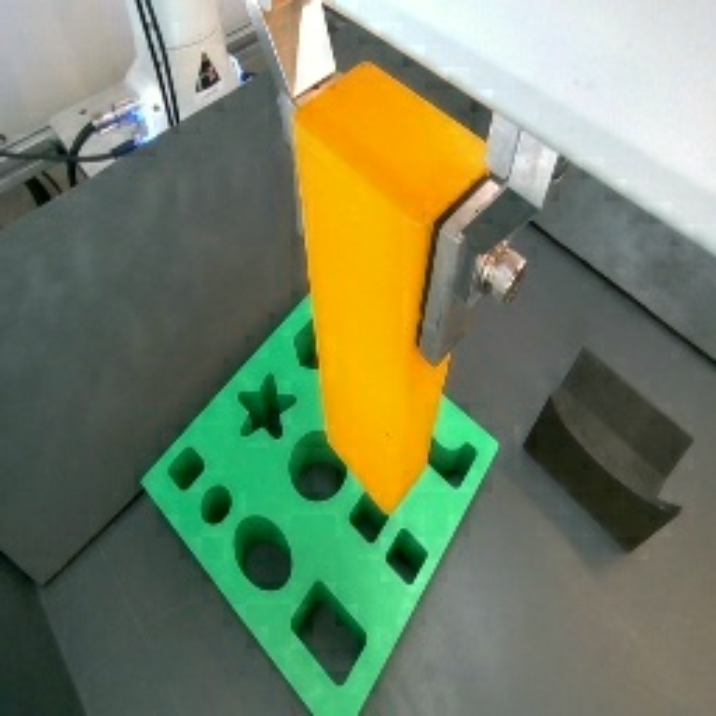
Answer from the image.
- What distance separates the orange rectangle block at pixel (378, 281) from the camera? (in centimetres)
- 13.7 cm
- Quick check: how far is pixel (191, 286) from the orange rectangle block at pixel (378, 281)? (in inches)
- 13.9 in
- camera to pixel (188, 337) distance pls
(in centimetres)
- 45.1 cm
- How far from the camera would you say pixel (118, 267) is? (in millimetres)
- 400 mm
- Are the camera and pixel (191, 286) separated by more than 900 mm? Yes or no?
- No
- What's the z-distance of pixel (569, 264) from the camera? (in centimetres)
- 58.8 cm
